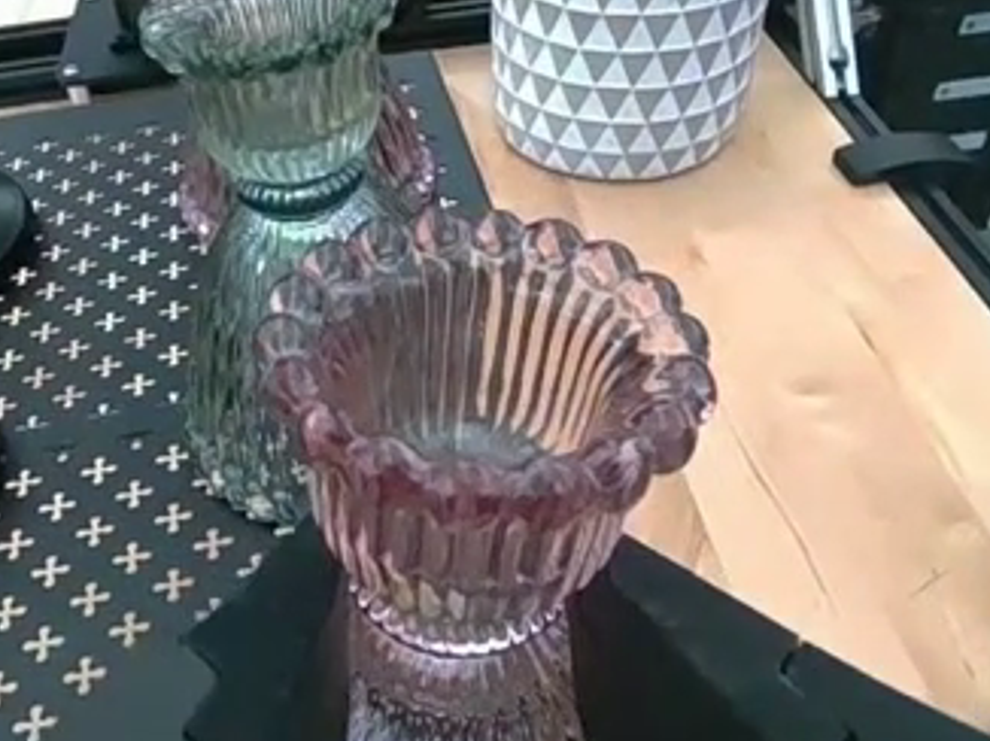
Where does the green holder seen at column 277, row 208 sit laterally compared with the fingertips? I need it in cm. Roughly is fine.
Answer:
left 3
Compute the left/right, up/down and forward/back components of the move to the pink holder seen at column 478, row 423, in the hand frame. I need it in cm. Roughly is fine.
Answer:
right 0, up 2, back 0
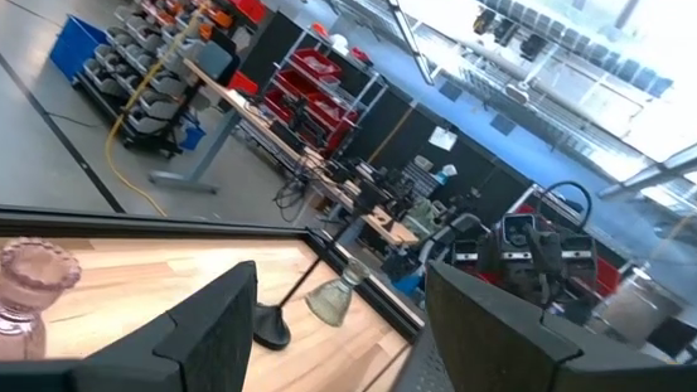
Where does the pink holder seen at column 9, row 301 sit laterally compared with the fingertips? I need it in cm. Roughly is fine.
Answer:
left 16
